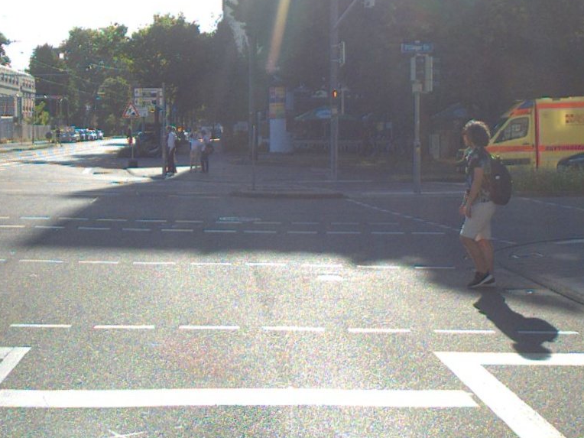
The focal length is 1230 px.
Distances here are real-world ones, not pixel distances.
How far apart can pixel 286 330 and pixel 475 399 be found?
292 cm

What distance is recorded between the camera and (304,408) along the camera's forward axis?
7.20m

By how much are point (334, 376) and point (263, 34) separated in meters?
44.4

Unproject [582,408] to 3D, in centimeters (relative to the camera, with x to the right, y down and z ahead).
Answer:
(173, 107, 747)

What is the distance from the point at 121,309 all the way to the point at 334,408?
15.2 feet

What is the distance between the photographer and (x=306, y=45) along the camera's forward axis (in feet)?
170

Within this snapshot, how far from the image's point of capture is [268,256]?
54.3ft

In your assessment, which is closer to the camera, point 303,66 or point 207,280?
point 207,280

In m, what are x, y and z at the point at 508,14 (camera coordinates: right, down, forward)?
(8.33, -7.48, 47.37)

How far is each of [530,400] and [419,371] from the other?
111 cm

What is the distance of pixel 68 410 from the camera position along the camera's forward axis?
7203 millimetres

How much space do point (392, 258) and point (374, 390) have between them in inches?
347

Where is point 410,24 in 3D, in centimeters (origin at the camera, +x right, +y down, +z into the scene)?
(453, -715, 4727)

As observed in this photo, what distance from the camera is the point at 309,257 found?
1657cm

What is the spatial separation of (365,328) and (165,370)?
2.51 meters

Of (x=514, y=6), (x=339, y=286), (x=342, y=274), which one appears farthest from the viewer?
(x=514, y=6)

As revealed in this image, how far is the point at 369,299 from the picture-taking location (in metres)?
12.5

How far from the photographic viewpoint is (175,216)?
77.1 feet

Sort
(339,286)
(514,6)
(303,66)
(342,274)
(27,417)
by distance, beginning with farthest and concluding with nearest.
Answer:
(303,66) → (514,6) → (342,274) → (339,286) → (27,417)

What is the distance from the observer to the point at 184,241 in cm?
1840

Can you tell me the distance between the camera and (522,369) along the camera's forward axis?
8651 millimetres

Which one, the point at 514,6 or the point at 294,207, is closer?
the point at 294,207

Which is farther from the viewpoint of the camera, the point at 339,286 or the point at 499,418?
the point at 339,286
